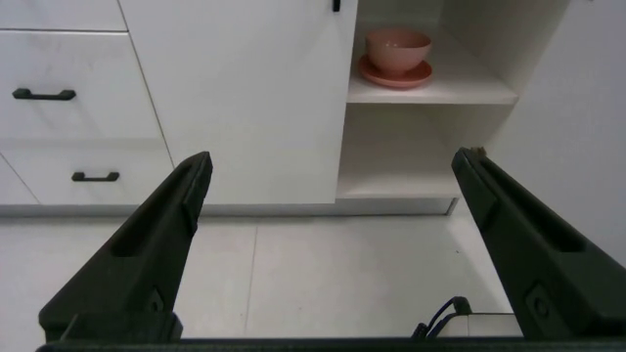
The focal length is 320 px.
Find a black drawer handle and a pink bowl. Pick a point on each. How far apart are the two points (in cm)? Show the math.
Black drawer handle: at (79, 177), depth ≈ 74.2 cm
Pink bowl: at (387, 53), depth ≈ 67.7 cm
Gap across the image ≈ 74.9 cm
Depth gap = 74.2 − 67.7 = 6.5 cm
Straight-line distance = √(gap across the image² + depth gap²) = √(74.9² + 6.5²) = 75.2 cm
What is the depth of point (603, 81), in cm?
52.2
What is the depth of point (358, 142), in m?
0.984
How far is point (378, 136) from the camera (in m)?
1.004
